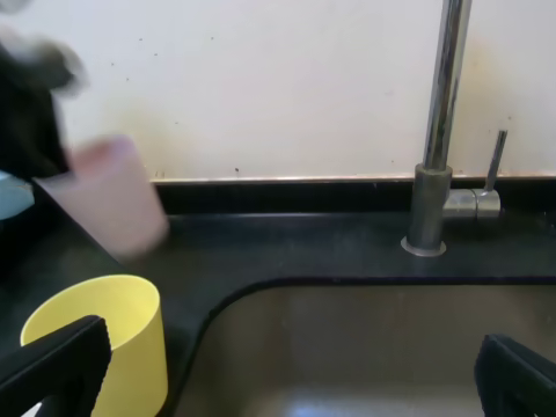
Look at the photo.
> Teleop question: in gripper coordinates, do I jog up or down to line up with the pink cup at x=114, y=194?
down
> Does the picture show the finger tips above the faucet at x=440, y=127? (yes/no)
no
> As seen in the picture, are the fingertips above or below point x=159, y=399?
above
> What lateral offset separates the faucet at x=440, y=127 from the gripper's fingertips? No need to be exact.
right by 14cm
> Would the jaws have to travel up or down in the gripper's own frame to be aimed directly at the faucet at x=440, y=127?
down
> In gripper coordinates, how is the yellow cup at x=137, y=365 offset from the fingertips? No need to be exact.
left by 9cm / down by 11cm / forward by 8cm
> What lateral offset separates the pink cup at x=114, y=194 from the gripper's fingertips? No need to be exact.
left by 14cm
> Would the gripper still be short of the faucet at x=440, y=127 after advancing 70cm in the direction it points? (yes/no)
no
